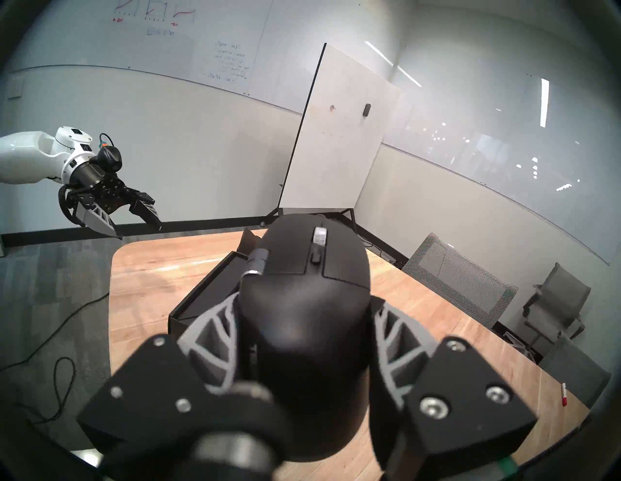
Operator: what depth is the mouse seen at column 308, row 285 at
Use meters. Digits only.
Robot: 0.10
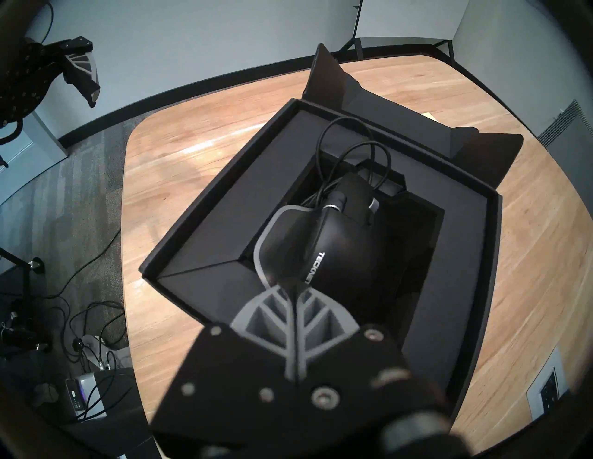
Operator: what depth is point column 505, row 330 at
Use meters. Digits only.
Robot: 0.27
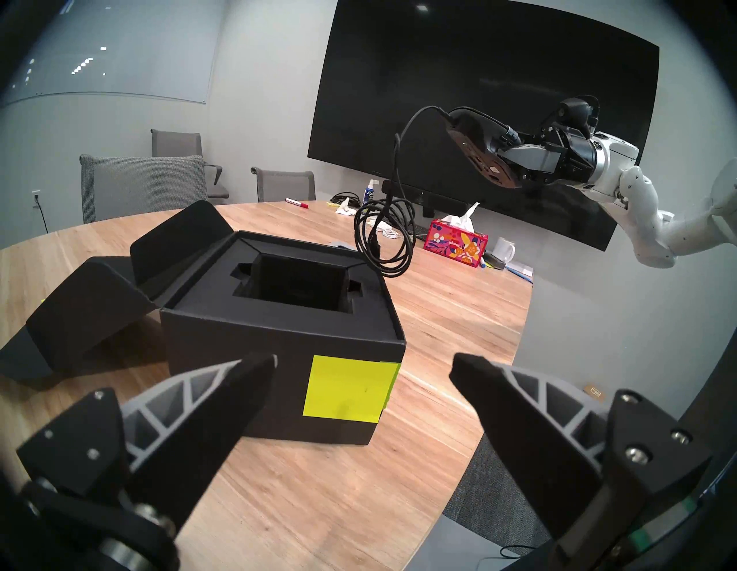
Operator: what depth is point column 511, row 230 at
Use meters. Digits only.
Robot: 1.34
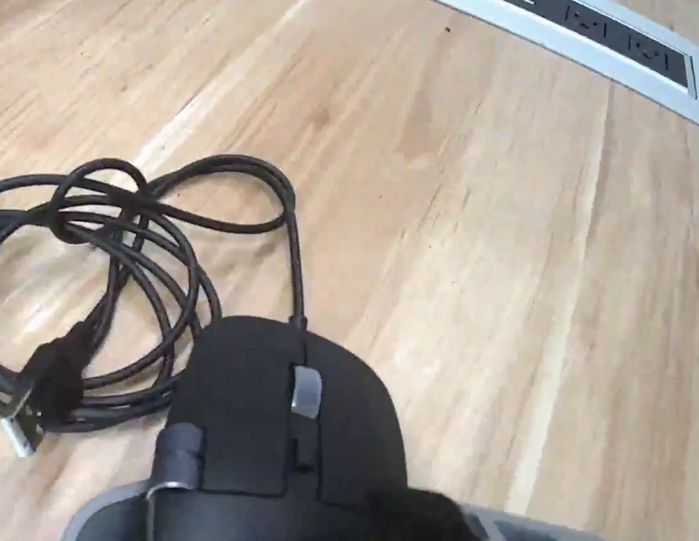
Operator: what depth is point column 264, row 458 at
Use meters. Digits only.
Robot: 0.13
